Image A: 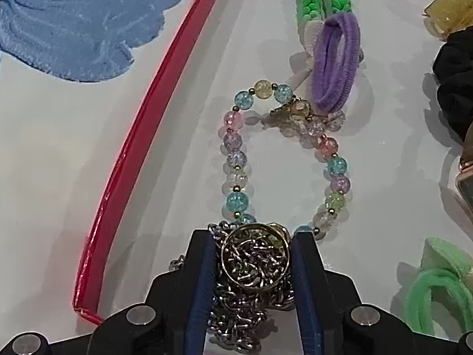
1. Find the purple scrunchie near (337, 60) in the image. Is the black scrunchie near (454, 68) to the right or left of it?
right
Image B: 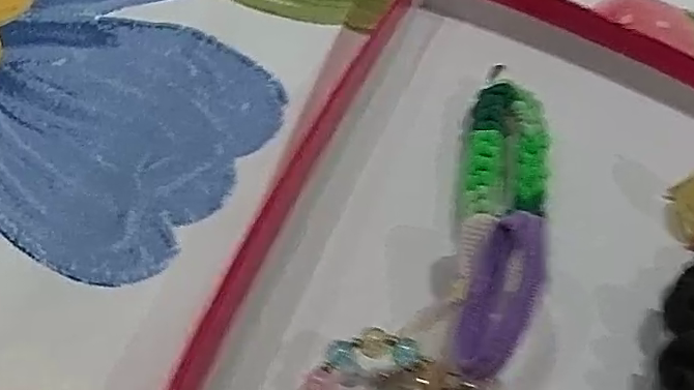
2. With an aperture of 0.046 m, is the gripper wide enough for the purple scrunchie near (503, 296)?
yes
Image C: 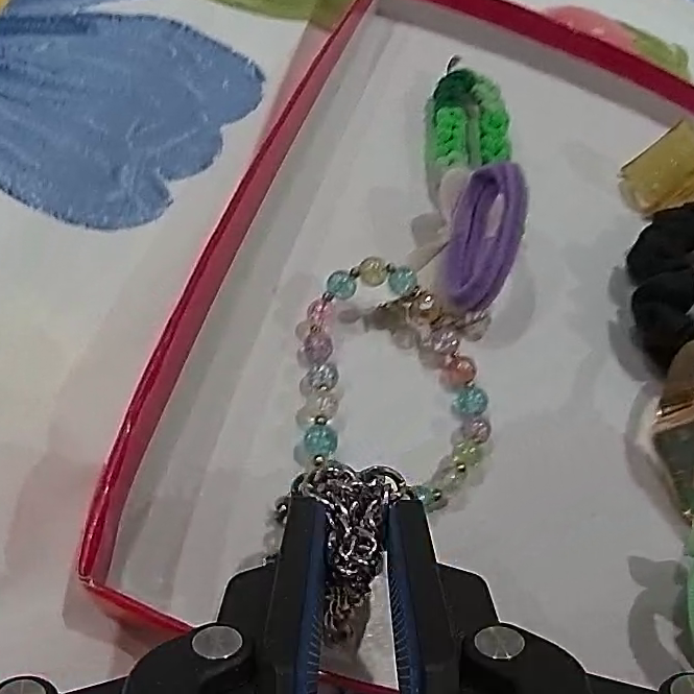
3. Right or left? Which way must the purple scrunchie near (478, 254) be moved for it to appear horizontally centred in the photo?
left
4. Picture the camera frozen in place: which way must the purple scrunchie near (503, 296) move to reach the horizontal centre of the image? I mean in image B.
left
